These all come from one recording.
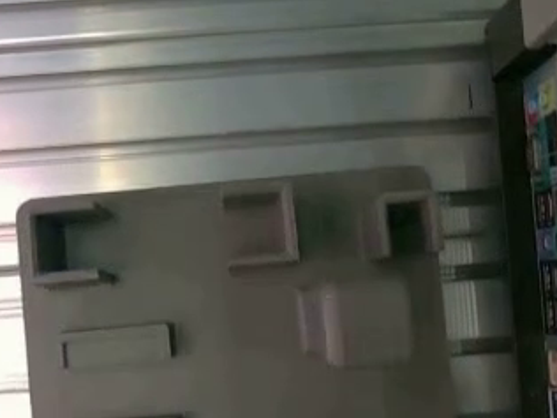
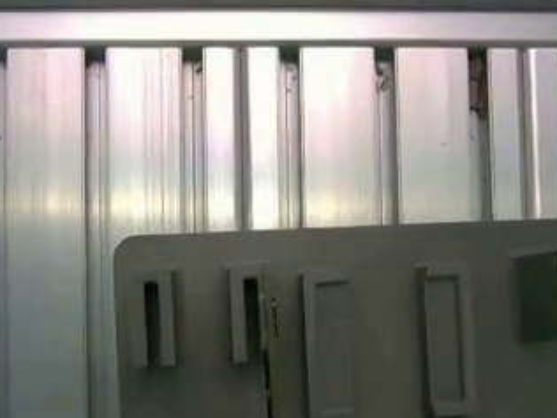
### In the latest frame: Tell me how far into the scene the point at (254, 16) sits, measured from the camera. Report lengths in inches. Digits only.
11.7

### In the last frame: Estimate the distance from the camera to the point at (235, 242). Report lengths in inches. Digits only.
10.8

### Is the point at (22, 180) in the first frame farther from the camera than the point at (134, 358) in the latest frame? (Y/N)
Y

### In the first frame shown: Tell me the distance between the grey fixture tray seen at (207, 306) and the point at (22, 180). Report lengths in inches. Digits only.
4.7

